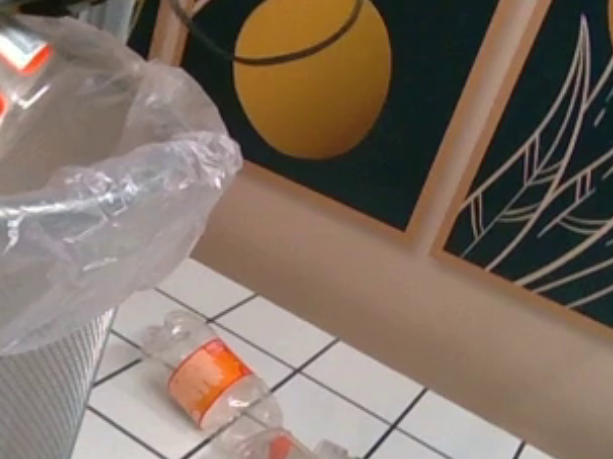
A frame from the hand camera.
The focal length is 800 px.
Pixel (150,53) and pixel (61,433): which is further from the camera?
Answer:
pixel (150,53)
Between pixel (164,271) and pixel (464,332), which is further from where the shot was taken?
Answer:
pixel (464,332)
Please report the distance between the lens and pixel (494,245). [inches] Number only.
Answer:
31.8
